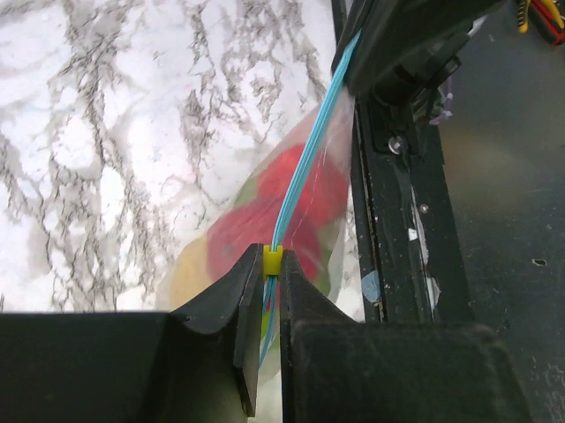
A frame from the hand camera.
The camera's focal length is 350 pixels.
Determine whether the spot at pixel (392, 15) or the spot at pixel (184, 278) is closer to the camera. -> The spot at pixel (392, 15)
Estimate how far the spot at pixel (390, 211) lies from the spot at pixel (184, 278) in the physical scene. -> About 27.8 centimetres
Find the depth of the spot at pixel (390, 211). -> About 46.4 centimetres
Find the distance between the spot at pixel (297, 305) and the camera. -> About 8.6 centimetres
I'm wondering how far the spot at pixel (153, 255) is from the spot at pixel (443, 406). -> About 37.7 centimetres
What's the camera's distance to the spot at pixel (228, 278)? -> About 10.7 centimetres
